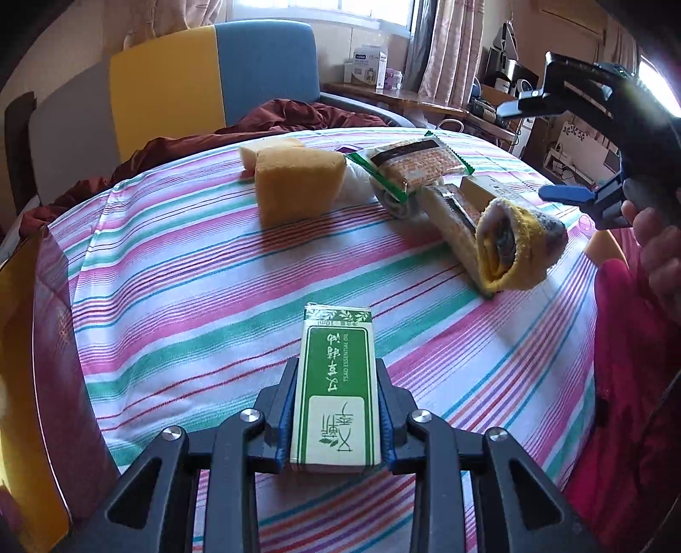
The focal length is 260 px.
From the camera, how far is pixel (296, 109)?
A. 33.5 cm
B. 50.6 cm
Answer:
B.
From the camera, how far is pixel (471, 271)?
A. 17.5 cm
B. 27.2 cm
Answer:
A.
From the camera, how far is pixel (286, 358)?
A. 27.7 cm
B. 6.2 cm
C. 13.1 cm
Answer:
C.
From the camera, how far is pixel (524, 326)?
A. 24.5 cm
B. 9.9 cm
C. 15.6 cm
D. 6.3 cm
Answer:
C.
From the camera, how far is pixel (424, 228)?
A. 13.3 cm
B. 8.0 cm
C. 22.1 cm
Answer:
C.
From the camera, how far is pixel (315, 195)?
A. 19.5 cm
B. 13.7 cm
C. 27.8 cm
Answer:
A.
